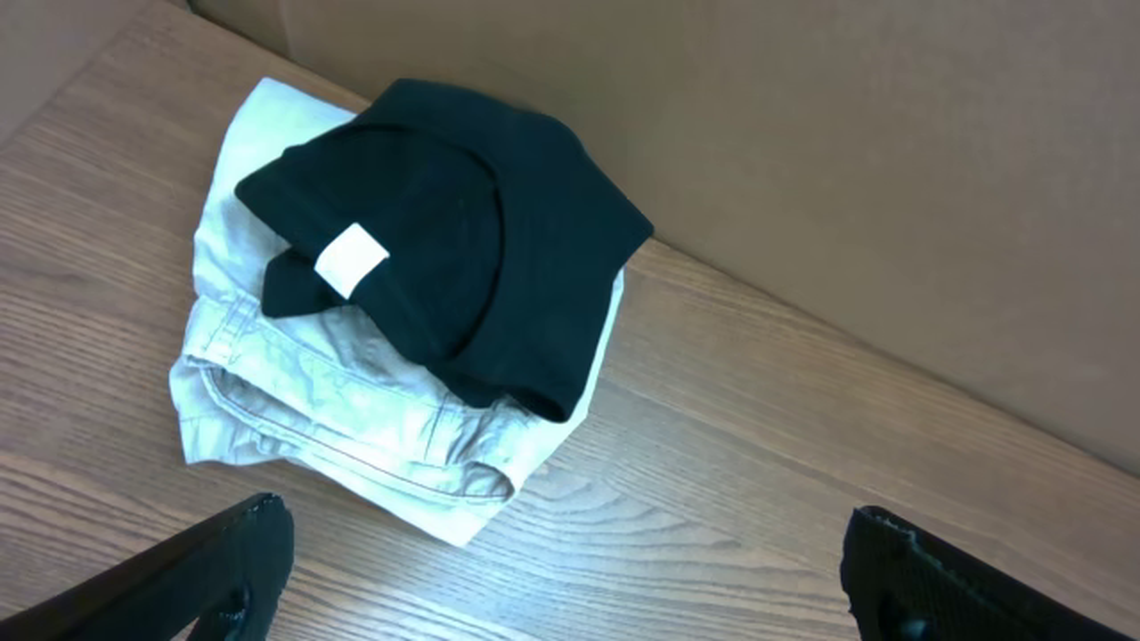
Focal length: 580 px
the small white tag, width
A. 150 mm
B. 16 mm
C. 71 mm
D. 33 mm
Answer: D
